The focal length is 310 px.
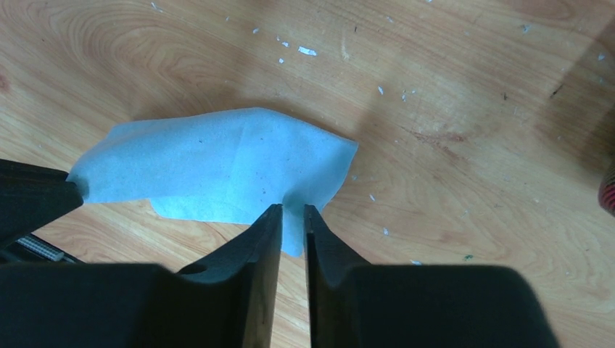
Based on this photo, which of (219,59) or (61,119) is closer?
(219,59)

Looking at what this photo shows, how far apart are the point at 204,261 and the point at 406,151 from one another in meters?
0.11

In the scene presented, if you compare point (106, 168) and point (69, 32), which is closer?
point (106, 168)

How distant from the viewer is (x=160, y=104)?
0.564 feet

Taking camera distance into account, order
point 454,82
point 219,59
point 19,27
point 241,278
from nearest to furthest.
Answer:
point 241,278 → point 454,82 → point 219,59 → point 19,27

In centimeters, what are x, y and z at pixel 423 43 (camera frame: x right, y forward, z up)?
(5.0, 13.1, 5.5)

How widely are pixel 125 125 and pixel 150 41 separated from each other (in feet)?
0.15

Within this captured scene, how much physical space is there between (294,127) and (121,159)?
3.08 inches

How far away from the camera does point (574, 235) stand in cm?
14.5

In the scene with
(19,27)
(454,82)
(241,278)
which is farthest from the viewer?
(19,27)

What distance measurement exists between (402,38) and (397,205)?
3.15 inches

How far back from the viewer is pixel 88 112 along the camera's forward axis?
0.18 metres

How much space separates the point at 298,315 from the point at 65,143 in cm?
18.8

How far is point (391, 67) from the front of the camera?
5.42 inches

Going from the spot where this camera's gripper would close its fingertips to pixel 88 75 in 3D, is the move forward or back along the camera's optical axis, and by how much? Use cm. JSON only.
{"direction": "forward", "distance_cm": 2.7}

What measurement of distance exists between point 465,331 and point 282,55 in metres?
0.14

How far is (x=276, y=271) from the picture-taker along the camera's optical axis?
0.12 meters

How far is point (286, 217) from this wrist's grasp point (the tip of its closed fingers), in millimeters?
11

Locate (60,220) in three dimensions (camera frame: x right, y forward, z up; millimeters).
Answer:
(-180, 228, -36)

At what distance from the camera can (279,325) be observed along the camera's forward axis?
0.21m

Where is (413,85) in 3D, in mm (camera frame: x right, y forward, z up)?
(48, 138, 38)

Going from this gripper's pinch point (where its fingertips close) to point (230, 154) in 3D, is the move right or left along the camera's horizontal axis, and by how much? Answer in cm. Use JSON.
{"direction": "left", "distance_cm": 2.9}

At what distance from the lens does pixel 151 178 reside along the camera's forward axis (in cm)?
14.3

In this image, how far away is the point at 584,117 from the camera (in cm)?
12.7

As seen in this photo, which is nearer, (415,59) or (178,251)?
(415,59)

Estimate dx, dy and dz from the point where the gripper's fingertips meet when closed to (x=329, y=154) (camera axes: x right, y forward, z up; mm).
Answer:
(18, 3, 28)

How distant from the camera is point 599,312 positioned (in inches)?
6.15
